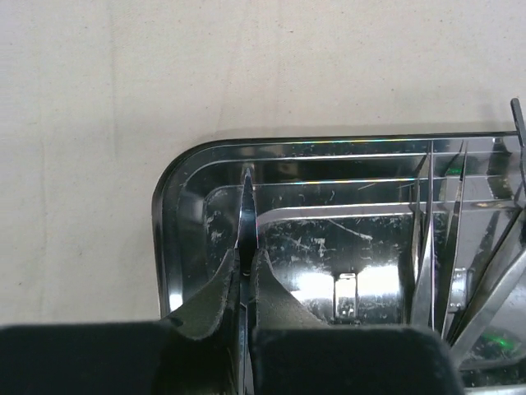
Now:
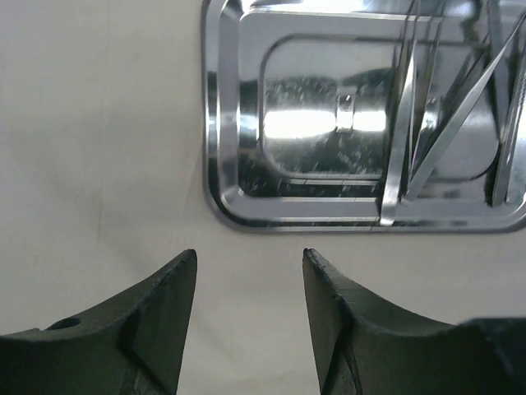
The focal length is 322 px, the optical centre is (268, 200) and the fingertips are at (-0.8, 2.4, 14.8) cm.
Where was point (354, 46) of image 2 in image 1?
[353, 221]
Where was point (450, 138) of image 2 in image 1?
[487, 320]
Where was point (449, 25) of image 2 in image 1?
[472, 185]
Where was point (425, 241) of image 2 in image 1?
out of view
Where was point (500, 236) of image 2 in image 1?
out of view
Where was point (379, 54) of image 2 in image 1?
[385, 228]
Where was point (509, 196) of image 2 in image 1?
out of view
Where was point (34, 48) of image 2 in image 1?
out of view
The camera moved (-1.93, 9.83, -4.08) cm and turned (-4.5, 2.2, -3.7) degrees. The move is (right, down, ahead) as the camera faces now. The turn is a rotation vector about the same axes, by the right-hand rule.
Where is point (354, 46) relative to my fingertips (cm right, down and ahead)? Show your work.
In image 1: (353, 221)
Lens distortion: small
With the camera's turn undone = (353, 221) rotated by (4.5, -2.2, 3.7) degrees = (339, 201)
Shift in y = 201 - 46 = 155 px
Pixels from centre = 201 - 200 = 1 px
Depth = (focal length * move down - pixels from centre * move ahead) / shift = (322 * 9.83 - 1 * (-4.08)) / 155 = (3165.26 - (-4.08)) / 155 = 3169.34 / 155 = 20.4 cm
Right of the camera ~ 5.6 cm
Down from the camera ~ -9.9 cm
From the fingertips = (right, down, depth) - fingertips = (5.6, -9.9, 20.4) - (-0.8, 2.4, 14.8) = (6.4, -12.3, 5.6) cm
Between the fingers? no
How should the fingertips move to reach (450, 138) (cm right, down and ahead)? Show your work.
In image 1: (487, 320)
Lens distortion: small
With the camera's turn undone = (487, 320) rotated by (4.5, -2.2, 3.7) degrees = (457, 302)
Shift in y = 302 - 138 = 164 px
Pixels from centre = 302 - 200 = 102 px
Depth = (focal length * move down - pixels from centre * move ahead) / shift = (322 * 9.83 - 102 * (-4.08)) / 164 = (3165.26 - (-416.16)) / 164 = 3581.42 / 164 = 21.8 cm
Right of the camera ~ 12.5 cm
Down from the camera ~ -4.2 cm
From the fingertips = (right, down, depth) - fingertips = (12.5, -4.2, 21.8) - (-0.8, 2.4, 14.8) = (13.3, -6.6, 7.0) cm
Between the fingers? no
